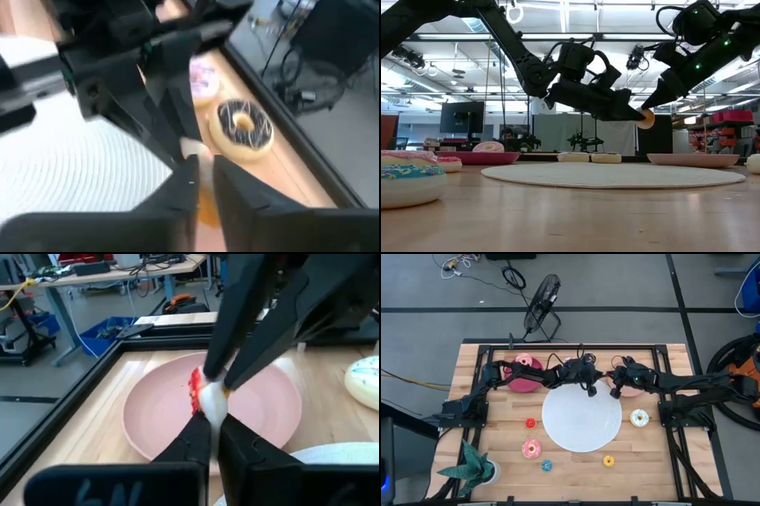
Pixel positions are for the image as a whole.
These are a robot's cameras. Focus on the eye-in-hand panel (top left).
- Is the gripper lined up with the chocolate donut at pixel (243, 131) to within 1.2 inches?
1: No
2: Yes
- 1
- Approach-axis distance from fingertips to the chocolate donut at pixel (243, 131), please.
1: 1.6 inches
2: 6.0 inches
3: 3.1 inches
4: 0.8 inches
- 2
